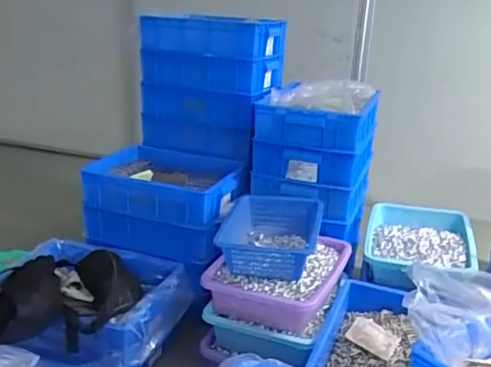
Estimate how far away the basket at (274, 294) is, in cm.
129.8
